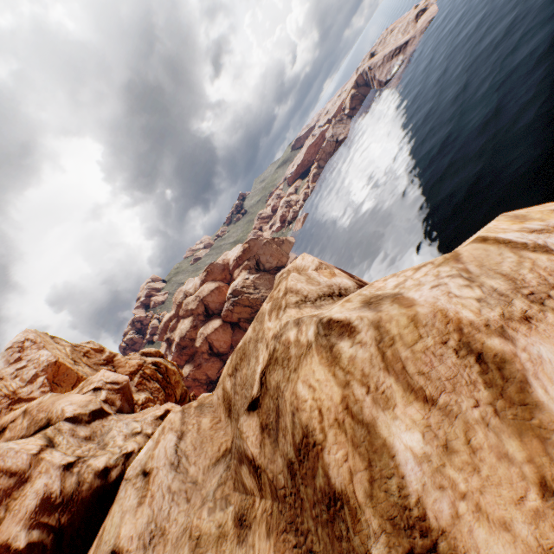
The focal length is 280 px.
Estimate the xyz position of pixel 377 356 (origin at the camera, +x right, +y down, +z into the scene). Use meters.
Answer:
(0.71, 0.56, 1.96)

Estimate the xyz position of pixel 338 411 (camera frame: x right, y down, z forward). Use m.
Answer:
(0.45, 0.99, 2.03)

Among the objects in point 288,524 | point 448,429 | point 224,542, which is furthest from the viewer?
point 224,542

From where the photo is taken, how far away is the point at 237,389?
496 centimetres

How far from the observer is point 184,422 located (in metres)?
5.24

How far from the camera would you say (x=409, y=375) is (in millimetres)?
1734

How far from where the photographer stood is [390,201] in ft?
214

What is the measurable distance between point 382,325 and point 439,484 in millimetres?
947

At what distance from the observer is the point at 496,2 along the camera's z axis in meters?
69.5

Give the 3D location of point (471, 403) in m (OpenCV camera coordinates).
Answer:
(1.05, 0.68, 1.49)

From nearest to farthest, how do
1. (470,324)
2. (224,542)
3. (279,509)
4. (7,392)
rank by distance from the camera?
(470,324)
(279,509)
(224,542)
(7,392)

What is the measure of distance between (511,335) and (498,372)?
0.80 feet

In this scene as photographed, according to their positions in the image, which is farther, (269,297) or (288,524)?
(269,297)

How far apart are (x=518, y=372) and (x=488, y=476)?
1.76 ft

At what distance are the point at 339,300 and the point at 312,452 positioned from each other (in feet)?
5.79

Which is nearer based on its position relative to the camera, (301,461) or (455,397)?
(455,397)

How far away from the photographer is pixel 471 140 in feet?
164

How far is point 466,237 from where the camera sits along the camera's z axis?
3969 cm

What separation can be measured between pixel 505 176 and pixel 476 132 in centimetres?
1662

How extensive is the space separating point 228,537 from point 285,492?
1.33 meters

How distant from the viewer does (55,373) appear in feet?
107

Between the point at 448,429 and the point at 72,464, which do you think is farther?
the point at 72,464

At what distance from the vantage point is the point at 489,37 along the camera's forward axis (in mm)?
63406
